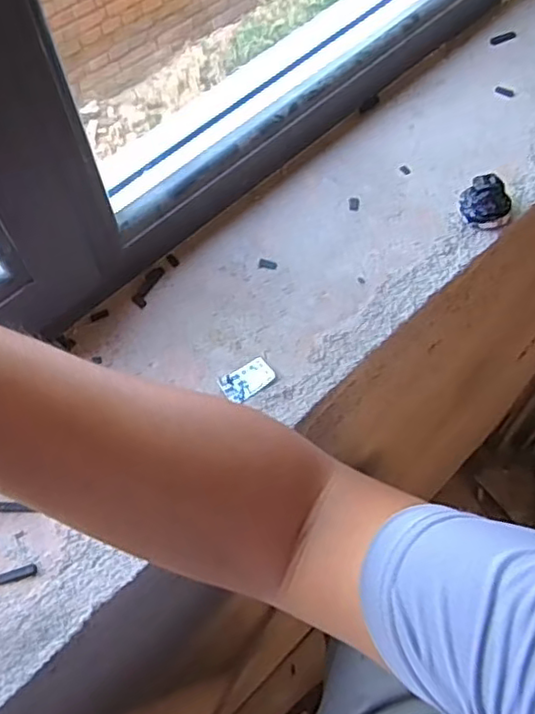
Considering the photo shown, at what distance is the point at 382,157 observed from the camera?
724 mm

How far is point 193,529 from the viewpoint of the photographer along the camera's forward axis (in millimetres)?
321

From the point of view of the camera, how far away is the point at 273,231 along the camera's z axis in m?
0.67

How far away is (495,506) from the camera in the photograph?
8.048ft

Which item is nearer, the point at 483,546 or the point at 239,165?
the point at 483,546

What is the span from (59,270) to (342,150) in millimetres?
359

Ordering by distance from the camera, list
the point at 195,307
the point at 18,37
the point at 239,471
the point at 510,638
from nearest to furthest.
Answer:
the point at 510,638 < the point at 239,471 < the point at 18,37 < the point at 195,307

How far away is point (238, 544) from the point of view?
0.33 metres

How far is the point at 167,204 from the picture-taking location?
2.026ft

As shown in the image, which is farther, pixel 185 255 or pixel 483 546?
pixel 185 255

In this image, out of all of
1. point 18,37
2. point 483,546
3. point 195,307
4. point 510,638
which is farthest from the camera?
point 195,307

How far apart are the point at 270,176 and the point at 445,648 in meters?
0.55

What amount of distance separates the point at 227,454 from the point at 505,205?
1.522 ft

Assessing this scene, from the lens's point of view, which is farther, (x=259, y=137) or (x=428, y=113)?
(x=428, y=113)

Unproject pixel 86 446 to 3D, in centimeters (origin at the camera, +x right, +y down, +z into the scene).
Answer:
(-8.6, 4.3, 29.6)

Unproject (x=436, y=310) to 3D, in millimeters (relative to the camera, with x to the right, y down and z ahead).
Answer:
(178, -49, 674)

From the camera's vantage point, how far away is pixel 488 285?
0.76 meters

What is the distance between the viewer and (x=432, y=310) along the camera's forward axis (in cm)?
66.2

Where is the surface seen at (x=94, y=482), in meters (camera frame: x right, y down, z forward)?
(-0.084, 0.061, 0.302)

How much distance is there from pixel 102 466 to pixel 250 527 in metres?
0.08

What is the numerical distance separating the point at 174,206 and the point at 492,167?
359mm

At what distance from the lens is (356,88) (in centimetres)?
73.0

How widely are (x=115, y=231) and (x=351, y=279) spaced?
23.5cm
